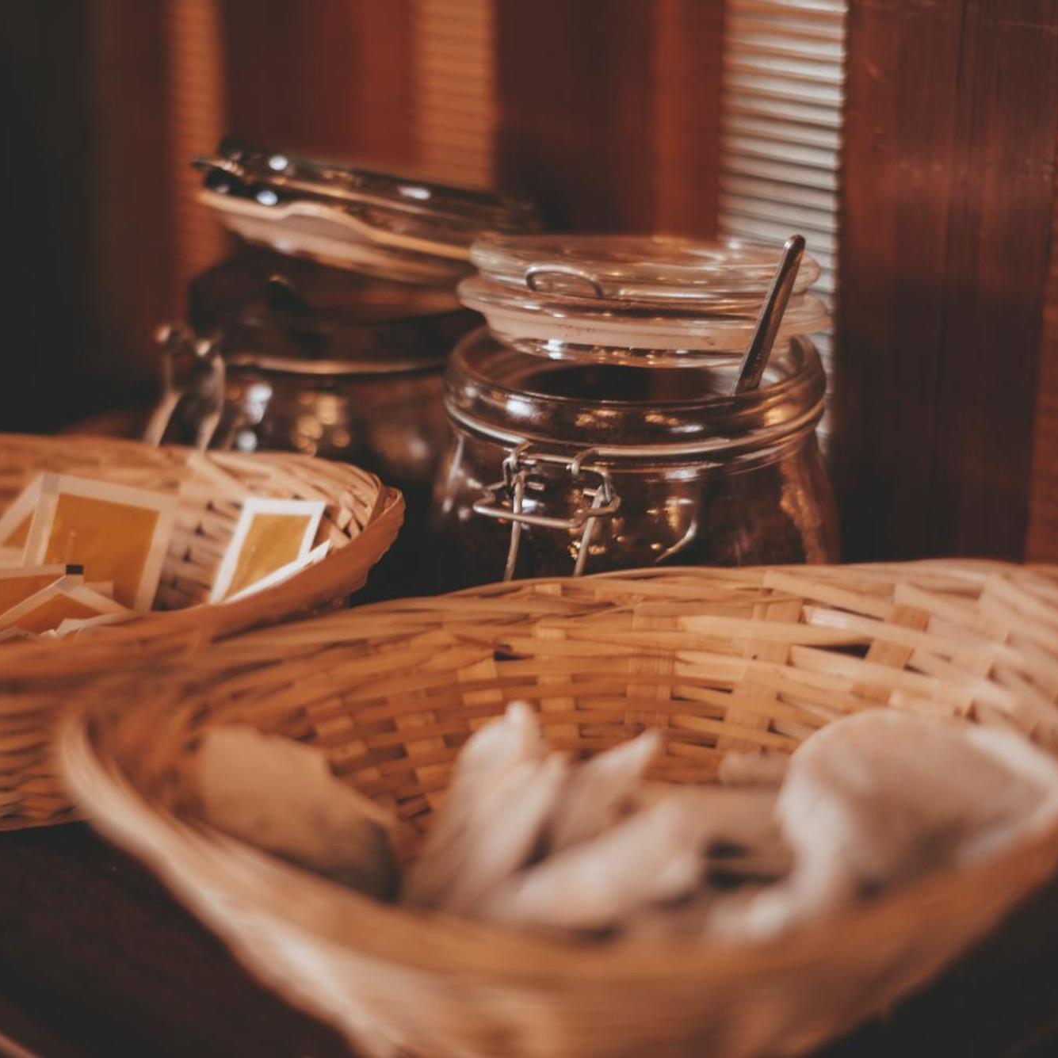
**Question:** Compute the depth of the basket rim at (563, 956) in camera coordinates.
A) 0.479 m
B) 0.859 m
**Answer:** A) 0.479 m

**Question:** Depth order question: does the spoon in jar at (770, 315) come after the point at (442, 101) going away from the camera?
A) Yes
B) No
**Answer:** B) No

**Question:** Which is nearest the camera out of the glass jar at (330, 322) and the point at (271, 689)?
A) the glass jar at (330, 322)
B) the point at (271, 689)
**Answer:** B) the point at (271, 689)

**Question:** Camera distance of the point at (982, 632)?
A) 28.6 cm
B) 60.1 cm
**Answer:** B) 60.1 cm

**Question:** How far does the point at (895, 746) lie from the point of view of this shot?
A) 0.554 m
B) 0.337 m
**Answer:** A) 0.554 m

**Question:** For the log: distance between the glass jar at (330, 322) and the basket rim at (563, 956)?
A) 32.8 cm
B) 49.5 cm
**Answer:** A) 32.8 cm

